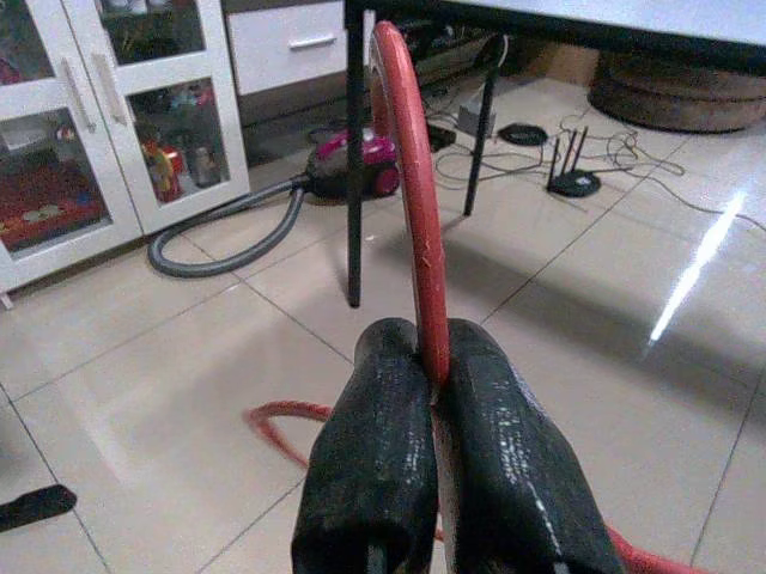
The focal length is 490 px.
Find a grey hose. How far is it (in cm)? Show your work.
Location: (171, 268)
Edges: (155, 268), (300, 206)
Apparent size = sqrt((300 - 155)^2 + (268 - 206)^2) = 158 px
Actual size: about 41.5 cm
Distance from the camera = focal length * actual size / apparent size = 490 * 41.5 / 158 = 128.7 cm
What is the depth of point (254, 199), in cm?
139.8
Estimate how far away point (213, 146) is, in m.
1.292
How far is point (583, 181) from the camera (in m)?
1.567
